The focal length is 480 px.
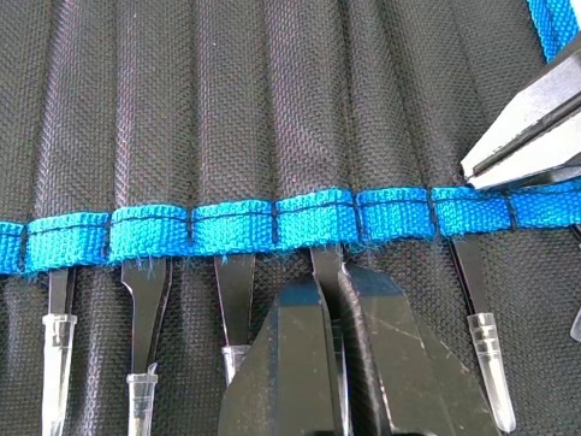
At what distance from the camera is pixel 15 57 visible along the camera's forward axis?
124 millimetres

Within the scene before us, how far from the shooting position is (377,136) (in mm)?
115

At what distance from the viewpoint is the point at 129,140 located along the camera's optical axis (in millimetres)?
115

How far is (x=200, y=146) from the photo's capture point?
0.116 m

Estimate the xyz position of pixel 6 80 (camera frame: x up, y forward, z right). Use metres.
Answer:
(0.035, 0.121, -0.072)

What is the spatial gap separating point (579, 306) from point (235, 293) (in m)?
0.079

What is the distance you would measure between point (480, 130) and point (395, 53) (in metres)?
0.031

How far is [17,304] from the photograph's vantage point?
0.103 m

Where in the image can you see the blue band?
(153, 228)

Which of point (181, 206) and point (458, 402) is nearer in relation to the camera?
point (458, 402)

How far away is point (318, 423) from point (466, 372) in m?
0.022

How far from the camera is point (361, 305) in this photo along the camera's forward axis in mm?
75

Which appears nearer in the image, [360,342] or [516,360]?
[360,342]

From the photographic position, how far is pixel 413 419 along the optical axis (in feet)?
0.188

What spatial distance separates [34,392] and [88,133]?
0.198 ft

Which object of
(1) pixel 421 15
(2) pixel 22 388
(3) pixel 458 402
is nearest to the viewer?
(3) pixel 458 402

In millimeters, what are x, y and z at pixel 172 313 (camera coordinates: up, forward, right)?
(-21, 103, -26)

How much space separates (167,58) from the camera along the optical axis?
0.124 metres
